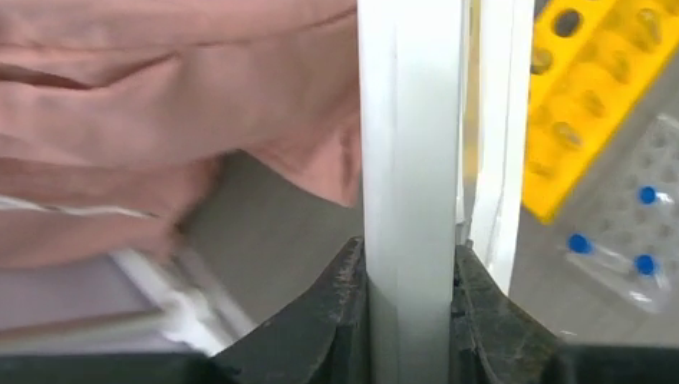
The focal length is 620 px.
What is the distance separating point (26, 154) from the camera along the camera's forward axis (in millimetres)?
363

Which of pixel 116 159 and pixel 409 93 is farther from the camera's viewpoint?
pixel 116 159

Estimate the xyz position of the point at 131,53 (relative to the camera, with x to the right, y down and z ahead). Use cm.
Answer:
(-10.2, -6.9, 32.0)

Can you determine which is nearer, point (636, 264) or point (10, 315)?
point (636, 264)

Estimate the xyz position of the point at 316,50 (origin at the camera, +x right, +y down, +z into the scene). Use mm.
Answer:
(-14, -93, 408)

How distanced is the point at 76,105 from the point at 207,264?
0.384 meters

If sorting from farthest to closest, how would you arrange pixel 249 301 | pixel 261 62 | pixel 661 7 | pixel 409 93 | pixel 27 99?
pixel 249 301 → pixel 661 7 → pixel 261 62 → pixel 27 99 → pixel 409 93

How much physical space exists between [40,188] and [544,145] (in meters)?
0.384

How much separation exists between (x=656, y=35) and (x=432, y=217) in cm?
43.9

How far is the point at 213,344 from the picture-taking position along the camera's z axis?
2.214ft

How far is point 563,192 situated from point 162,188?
0.363 metres

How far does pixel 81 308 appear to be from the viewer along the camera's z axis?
0.652 m

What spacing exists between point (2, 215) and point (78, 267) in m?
0.211

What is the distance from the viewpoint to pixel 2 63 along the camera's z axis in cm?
29.5

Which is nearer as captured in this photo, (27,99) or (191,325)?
(27,99)

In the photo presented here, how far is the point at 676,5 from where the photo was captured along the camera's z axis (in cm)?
44.8

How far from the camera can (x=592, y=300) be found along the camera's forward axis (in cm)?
48.2

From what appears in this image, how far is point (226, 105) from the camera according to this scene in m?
0.401

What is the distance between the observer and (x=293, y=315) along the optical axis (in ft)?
0.322

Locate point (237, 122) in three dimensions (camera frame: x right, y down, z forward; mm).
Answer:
(-67, -47, 430)

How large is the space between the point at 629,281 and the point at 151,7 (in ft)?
1.270

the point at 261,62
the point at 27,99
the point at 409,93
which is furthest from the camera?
the point at 261,62

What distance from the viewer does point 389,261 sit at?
105 millimetres
